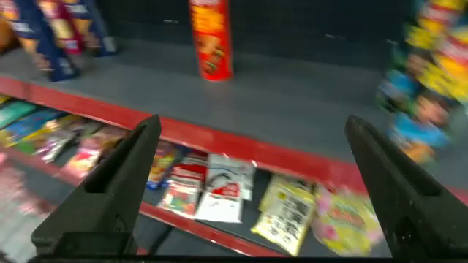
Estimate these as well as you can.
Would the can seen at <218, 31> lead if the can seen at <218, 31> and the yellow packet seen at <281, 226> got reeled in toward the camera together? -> yes
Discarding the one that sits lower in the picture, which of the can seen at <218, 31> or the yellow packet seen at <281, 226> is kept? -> the can
